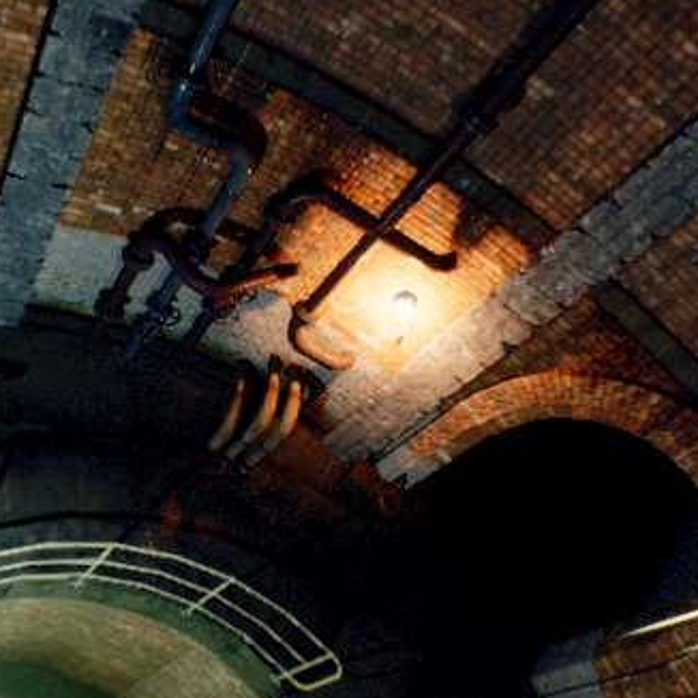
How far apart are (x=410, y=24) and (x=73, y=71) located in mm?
3064

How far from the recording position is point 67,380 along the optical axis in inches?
343

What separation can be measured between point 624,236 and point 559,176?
89 cm

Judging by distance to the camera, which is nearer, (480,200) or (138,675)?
(480,200)

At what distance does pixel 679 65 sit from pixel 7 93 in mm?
6011

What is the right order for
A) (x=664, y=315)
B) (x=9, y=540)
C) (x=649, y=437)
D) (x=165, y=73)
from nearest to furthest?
(x=165, y=73) < (x=9, y=540) < (x=664, y=315) < (x=649, y=437)

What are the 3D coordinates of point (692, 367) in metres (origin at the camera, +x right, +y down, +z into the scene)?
(3.57, 0.26, 8.14)

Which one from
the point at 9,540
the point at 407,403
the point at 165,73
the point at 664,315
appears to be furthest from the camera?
the point at 407,403

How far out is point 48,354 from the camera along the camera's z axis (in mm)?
8625

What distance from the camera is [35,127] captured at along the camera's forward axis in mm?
6280

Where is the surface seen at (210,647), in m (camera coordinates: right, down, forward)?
(-1.84, 3.98, 8.56)

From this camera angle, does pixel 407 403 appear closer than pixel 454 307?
No

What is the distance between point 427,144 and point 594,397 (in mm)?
3588

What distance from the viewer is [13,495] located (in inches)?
296

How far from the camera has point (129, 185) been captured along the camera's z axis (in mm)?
7465

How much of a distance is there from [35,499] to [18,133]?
414 centimetres

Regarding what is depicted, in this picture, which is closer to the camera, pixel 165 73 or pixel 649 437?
pixel 165 73

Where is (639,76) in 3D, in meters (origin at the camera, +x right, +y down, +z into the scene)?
(2.51, -2.40, 7.06)

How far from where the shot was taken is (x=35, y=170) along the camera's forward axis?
665cm

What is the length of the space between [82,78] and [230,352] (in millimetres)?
4502

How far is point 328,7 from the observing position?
6537 mm

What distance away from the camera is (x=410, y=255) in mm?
8029

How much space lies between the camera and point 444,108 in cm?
735
